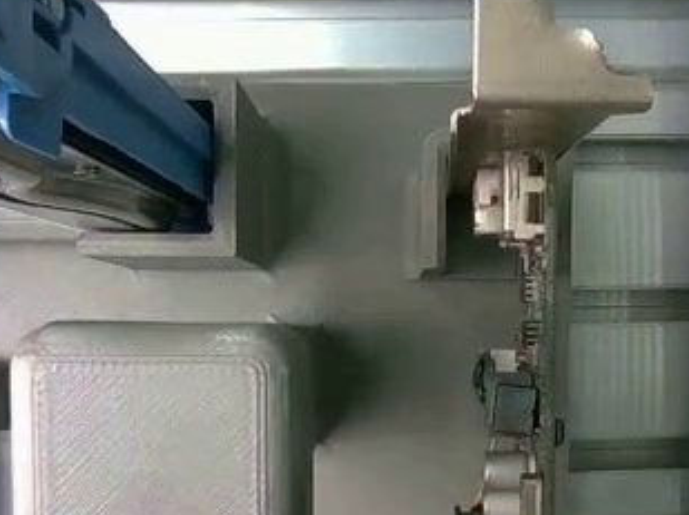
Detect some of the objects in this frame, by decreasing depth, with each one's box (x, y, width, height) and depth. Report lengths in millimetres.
- gray holder block: [76, 78, 212, 194]; 195 mm
- gray holder block: [404, 129, 113, 152]; 187 mm

